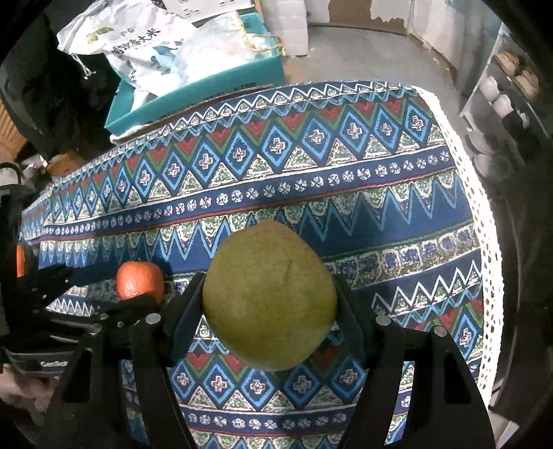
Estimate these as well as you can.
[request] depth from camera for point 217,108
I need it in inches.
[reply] Roughly 7.7 in
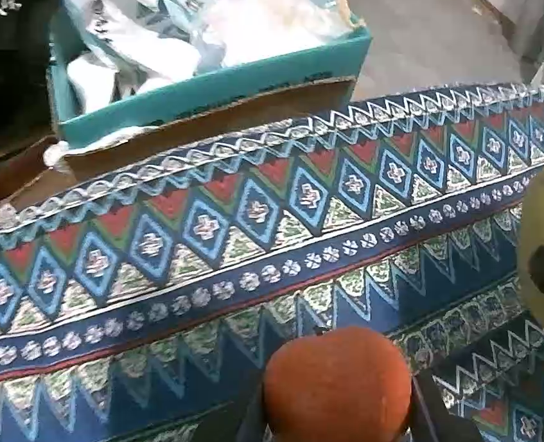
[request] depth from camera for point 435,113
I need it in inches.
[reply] Roughly 12.1 in
